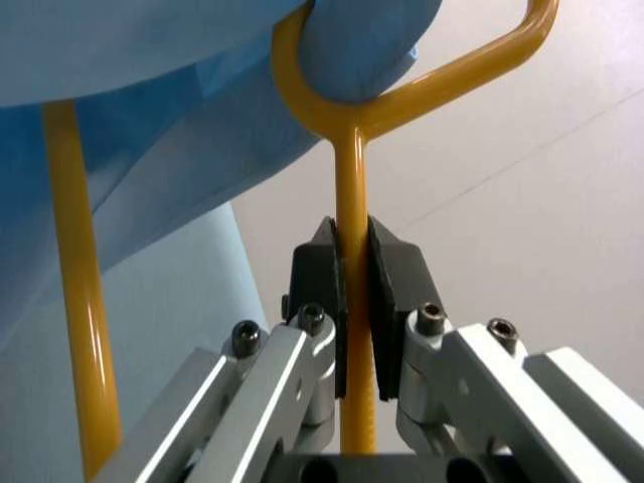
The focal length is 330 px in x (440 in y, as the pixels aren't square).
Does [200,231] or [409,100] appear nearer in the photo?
[409,100]

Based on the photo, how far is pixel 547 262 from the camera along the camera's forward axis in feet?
1.946

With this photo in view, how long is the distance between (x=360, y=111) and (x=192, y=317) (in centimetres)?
46.9

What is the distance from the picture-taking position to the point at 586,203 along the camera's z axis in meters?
0.605

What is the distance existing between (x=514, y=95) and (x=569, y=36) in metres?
0.159

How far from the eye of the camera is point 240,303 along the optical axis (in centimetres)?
55.5

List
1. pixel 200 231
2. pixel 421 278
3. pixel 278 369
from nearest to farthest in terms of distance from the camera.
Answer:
pixel 278 369
pixel 421 278
pixel 200 231

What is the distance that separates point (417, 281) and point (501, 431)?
0.145 feet

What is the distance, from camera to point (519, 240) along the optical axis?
0.600 metres

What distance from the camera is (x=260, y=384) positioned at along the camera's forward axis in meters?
0.069

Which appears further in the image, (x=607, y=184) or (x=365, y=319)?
(x=607, y=184)

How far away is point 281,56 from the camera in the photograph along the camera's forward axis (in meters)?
0.131

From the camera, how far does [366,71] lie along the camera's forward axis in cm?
12.2

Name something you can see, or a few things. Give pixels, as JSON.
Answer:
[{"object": "hanger", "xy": [351, 191]}]

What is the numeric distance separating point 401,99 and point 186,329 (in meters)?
0.481

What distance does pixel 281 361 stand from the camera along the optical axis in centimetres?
7.4

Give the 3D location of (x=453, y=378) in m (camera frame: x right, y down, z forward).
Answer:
(0.032, 0.024, 0.077)

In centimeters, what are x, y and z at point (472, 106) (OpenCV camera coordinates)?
(30.4, -20.3, 64.5)
